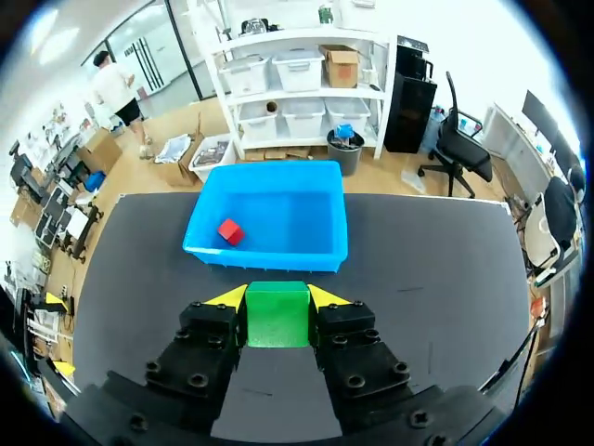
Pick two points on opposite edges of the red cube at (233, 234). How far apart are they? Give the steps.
Actual span ≈ 4.1 cm
Edge pixels: (222, 223), (240, 241)
Apparent span = √((240 − 222)² + (241 − 223)²) = 25 px
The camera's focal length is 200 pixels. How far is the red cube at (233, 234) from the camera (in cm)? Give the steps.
Distance = focal length × actual span / apparent span = 200 × 4.1 / 25 = 32.8 cm
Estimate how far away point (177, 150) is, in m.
1.365
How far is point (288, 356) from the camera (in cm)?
21.5
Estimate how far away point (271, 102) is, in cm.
112.8
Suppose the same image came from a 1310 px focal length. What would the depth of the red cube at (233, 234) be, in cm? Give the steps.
Distance = focal length × actual span / apparent span = 1310 × 4.1 / 25 = 214.8 cm
